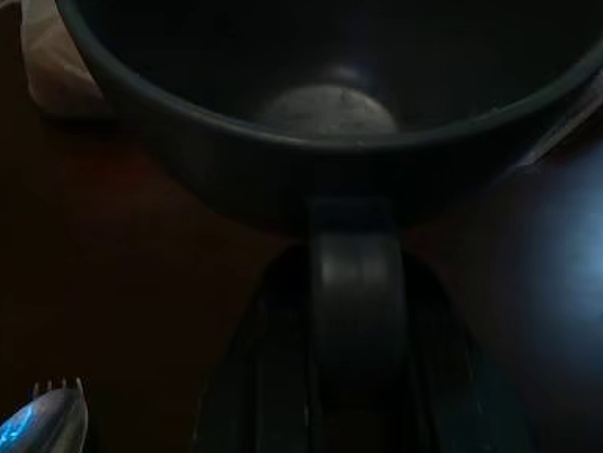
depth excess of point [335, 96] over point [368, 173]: 80 mm
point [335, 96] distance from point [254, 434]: 107 mm
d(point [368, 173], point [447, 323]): 23 mm
